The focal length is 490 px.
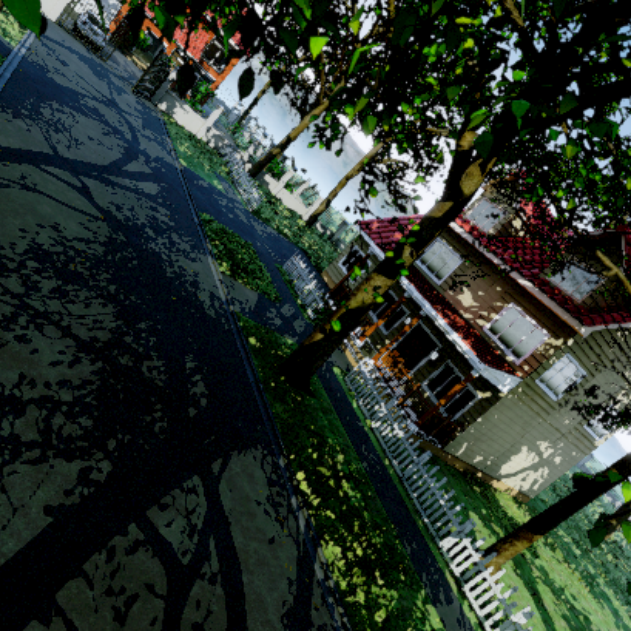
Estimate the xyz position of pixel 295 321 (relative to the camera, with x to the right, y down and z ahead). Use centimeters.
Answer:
(-67, 21, 1696)

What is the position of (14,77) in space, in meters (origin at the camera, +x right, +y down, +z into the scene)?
(-9.10, -7.20, 15.03)

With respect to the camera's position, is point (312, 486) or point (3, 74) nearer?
point (312, 486)

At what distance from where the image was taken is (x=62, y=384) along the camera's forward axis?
686 centimetres

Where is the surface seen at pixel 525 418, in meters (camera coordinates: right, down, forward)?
(7.39, 3.63, 17.29)

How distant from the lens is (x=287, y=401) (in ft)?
38.8

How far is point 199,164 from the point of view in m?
26.0

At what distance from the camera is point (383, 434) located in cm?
1404

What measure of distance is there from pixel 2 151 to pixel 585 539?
29112 millimetres

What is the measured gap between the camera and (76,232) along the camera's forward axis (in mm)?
10479

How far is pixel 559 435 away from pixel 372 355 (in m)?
7.77

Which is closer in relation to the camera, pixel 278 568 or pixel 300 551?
pixel 278 568

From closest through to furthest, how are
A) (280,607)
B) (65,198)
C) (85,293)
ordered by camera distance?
(280,607)
(85,293)
(65,198)

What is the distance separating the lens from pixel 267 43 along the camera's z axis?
2652 millimetres

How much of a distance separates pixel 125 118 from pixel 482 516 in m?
21.1

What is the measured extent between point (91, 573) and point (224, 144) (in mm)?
31248

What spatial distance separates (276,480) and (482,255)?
1349 centimetres

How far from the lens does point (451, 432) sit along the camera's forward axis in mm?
16577

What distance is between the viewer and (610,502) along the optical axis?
4651 cm

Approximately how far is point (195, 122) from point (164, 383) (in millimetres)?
27003

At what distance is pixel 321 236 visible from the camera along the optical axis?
36.8 m

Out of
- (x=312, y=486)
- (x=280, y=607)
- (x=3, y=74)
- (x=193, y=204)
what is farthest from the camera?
(x=193, y=204)

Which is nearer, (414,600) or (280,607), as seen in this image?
(280,607)
